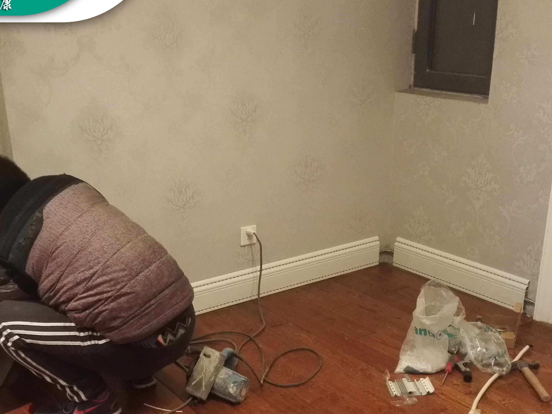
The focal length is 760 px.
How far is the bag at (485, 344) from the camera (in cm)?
287.0
